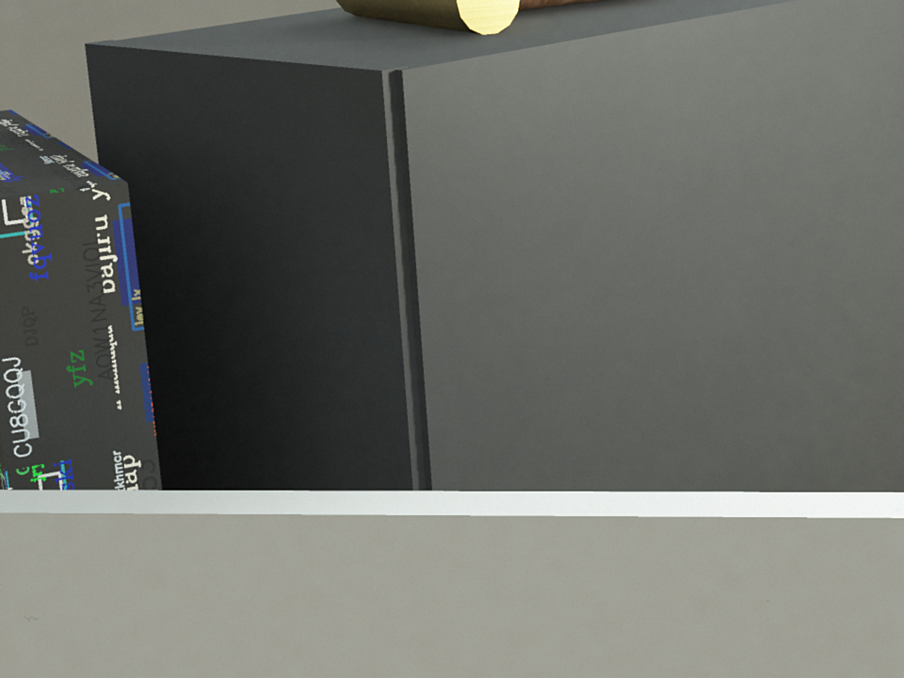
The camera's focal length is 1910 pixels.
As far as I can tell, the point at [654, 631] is 22 in from the camera.
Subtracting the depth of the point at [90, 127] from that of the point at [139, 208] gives -130 in.
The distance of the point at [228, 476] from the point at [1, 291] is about 6 in.
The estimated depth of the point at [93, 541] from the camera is 23 in.
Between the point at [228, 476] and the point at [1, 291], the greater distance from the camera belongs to the point at [228, 476].
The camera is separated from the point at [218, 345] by 29 in.
